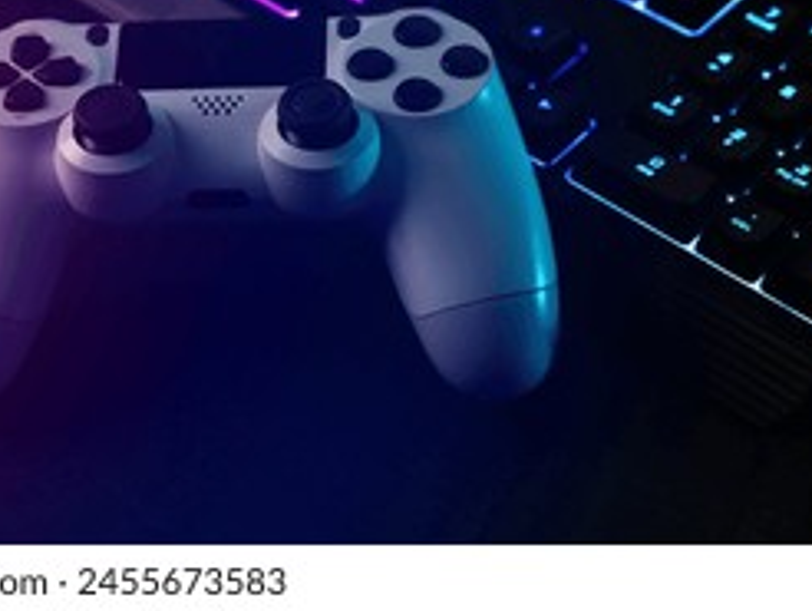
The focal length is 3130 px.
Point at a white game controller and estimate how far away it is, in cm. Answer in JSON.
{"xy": [232, 156], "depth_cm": 80.1}
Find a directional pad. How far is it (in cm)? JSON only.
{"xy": [28, 74], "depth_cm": 82.9}
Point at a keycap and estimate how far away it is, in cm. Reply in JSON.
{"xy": [648, 183], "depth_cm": 83.1}
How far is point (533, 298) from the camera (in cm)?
79.3
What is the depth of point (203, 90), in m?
0.82
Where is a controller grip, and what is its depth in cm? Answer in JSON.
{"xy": [473, 249], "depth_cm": 79.3}
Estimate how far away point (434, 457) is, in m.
0.81
